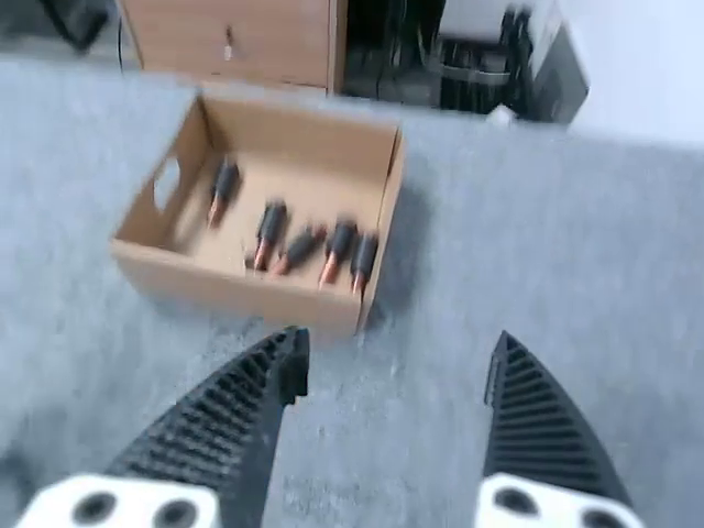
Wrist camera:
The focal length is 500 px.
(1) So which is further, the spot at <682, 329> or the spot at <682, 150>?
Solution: The spot at <682, 150>.
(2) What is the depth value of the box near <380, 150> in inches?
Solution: 17.2 inches.
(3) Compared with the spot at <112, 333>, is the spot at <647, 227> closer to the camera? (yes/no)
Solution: No.
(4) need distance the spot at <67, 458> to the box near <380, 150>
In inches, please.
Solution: 13.1 inches.
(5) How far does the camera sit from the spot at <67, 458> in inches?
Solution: 13.3 inches.
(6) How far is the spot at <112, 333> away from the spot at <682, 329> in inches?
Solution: 17.5 inches.
